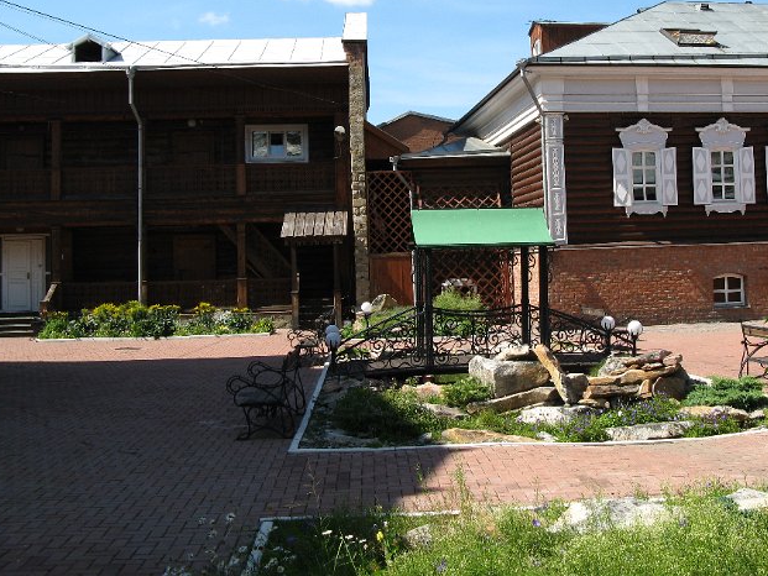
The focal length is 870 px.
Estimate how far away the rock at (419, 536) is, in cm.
537.5
